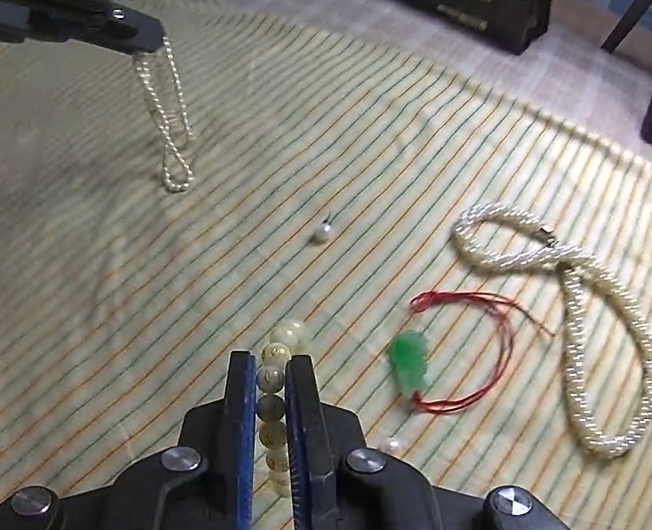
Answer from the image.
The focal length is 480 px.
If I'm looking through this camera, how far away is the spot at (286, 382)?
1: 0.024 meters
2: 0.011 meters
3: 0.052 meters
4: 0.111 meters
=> 4
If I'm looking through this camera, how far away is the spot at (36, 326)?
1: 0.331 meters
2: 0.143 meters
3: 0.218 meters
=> 3
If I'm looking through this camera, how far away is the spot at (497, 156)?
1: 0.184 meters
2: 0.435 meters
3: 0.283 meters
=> 3
